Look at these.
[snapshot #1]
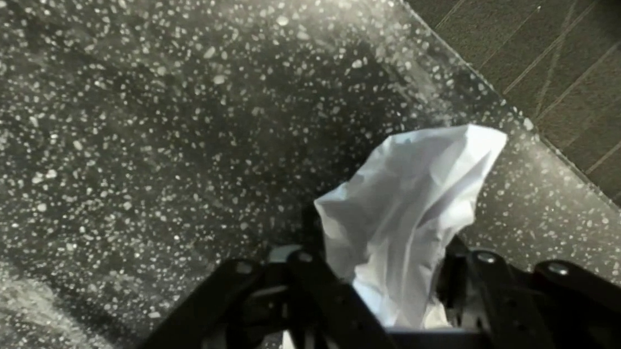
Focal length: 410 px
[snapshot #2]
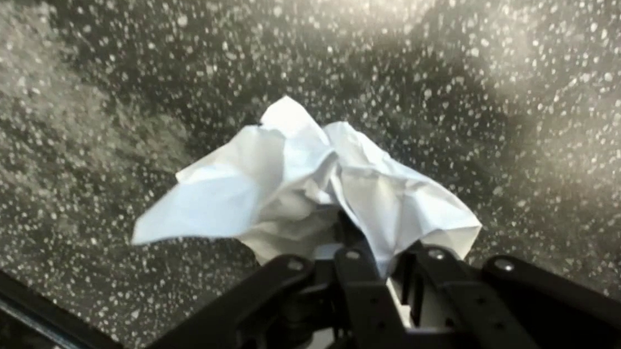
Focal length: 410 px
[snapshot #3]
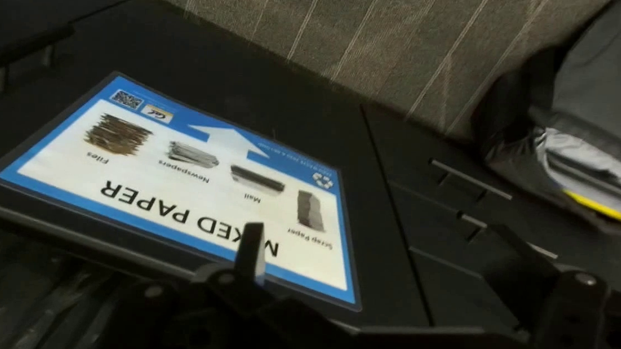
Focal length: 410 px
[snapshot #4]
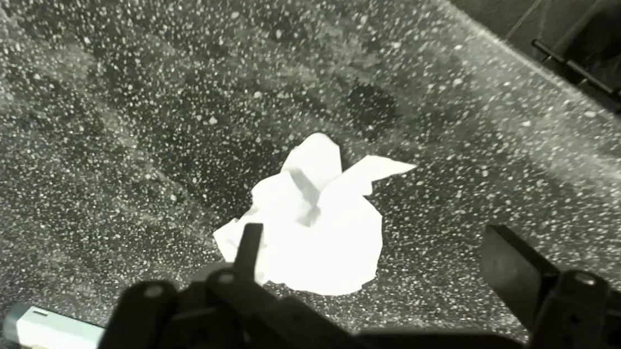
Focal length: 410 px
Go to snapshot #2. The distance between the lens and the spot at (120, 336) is 21 centimeters.
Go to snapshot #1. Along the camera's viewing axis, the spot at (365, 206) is 16 centimeters out.
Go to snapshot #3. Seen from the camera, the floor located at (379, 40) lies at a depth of 87 centimeters.
